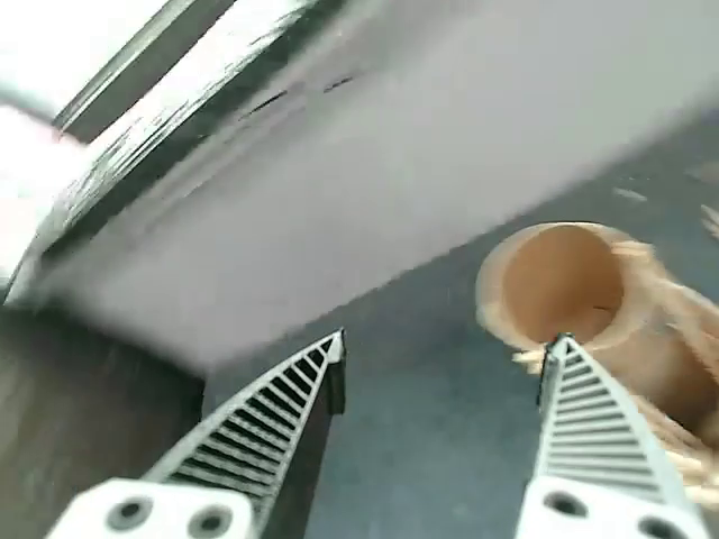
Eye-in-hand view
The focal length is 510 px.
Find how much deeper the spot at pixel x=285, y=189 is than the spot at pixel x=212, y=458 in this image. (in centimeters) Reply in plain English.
The spot at pixel x=285, y=189 is farther from the camera than the spot at pixel x=212, y=458 by 39.7 centimetres.
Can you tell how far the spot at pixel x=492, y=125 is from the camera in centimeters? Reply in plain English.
The camera is separated from the spot at pixel x=492, y=125 by 46.8 centimetres.
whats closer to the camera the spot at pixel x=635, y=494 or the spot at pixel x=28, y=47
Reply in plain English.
The nearer to the camera, of the spot at pixel x=635, y=494 and the spot at pixel x=28, y=47, is the spot at pixel x=635, y=494.
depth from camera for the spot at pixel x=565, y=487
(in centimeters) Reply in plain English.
The spot at pixel x=565, y=487 sits 7.4 centimetres from the camera.
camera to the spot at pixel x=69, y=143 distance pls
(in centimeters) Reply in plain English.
The scene depth at the spot at pixel x=69, y=143 is 57.6 centimetres.
